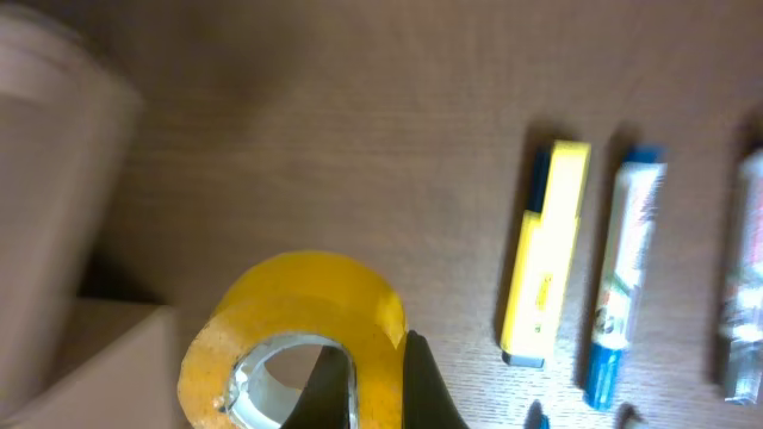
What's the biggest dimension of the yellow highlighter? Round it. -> The longest measurement of the yellow highlighter is around 12 centimetres.
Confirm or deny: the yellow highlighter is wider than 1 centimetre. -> yes
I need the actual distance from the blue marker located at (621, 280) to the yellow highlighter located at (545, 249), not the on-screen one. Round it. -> The straight-line distance between the blue marker and the yellow highlighter is 4 centimetres.
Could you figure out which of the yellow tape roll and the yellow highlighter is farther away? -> Of the yellow tape roll and the yellow highlighter, the more remote from the camera is the yellow highlighter.
